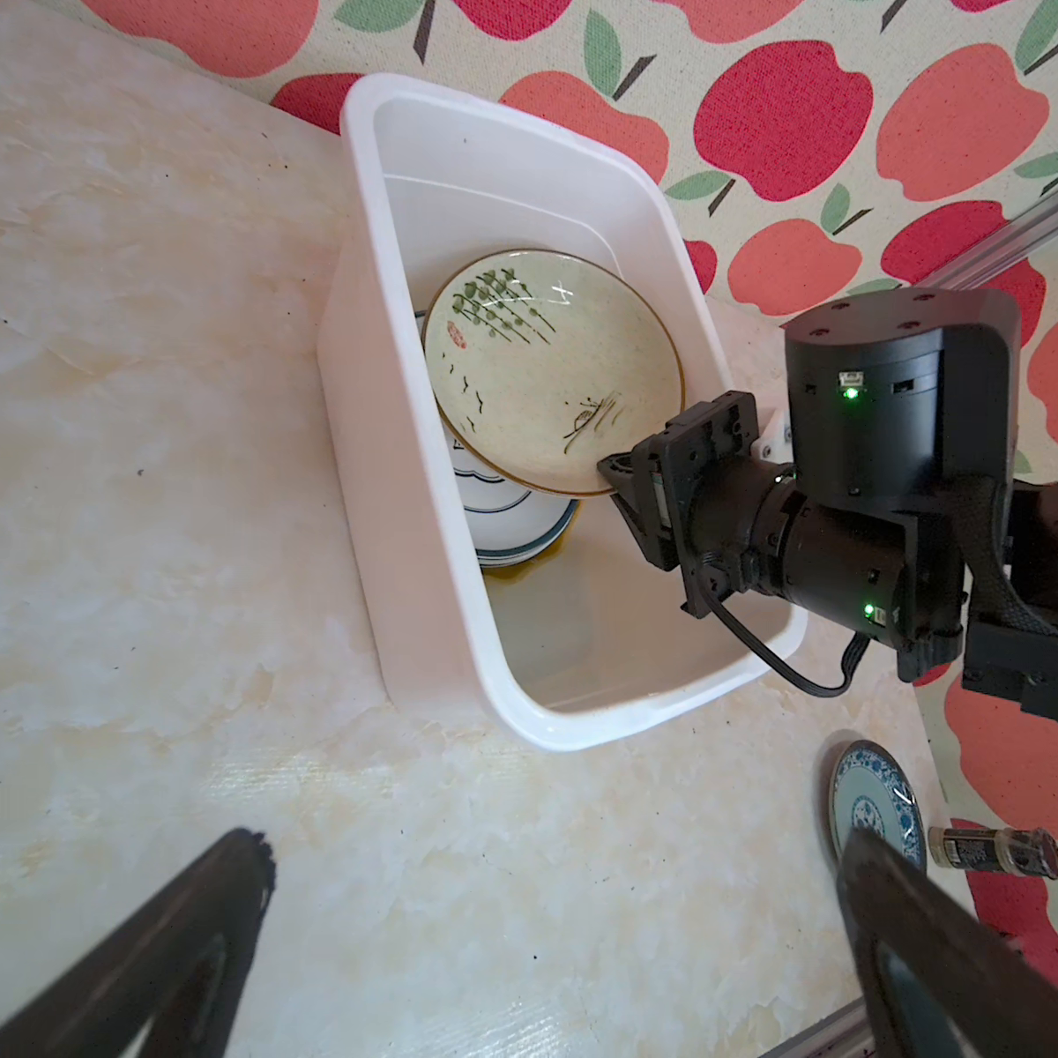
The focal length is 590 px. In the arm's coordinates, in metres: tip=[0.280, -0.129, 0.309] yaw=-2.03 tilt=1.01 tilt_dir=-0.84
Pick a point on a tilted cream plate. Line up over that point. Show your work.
Tilted cream plate: pixel (543, 368)
Spot straight below the gripper: (262, 830)
Offset right in the image ~ 0.114 m
Offset up in the image ~ 0.267 m
Image right, in the arm's axes = (cos(yaw), sin(yaw)) = (cos(-2.03), sin(-2.03)) = (-0.443, -0.896)
Image up, in the arm's axes = (-sin(yaw), cos(yaw)) = (0.896, -0.443)
Move = offset right * image right + offset up * image up = 0.114 * (-0.443, -0.896) + 0.267 * (0.896, -0.443) = (0.189, -0.220) m
New position = tip + move = (0.280, -0.129) + (0.189, -0.220) = (0.469, -0.349) m
Length of the move = sqrt(0.189**2 + (-0.220)**2) = 0.290 m
Already lined up (within 0.02 m)? 0.290 >= 0.02, so no
